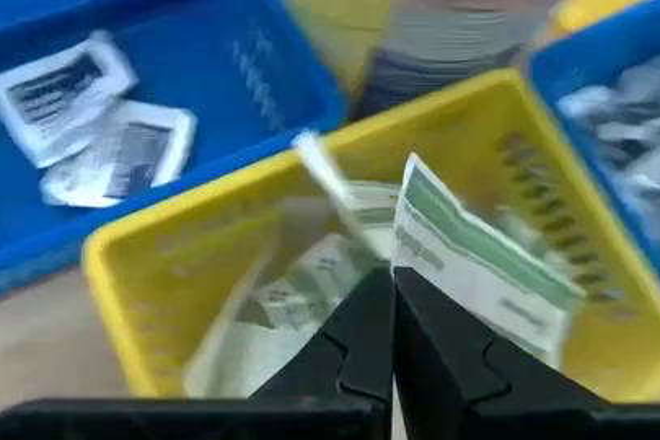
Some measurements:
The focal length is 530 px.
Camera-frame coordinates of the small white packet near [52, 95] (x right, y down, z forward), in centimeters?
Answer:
(-11.5, -4.4, 20.9)
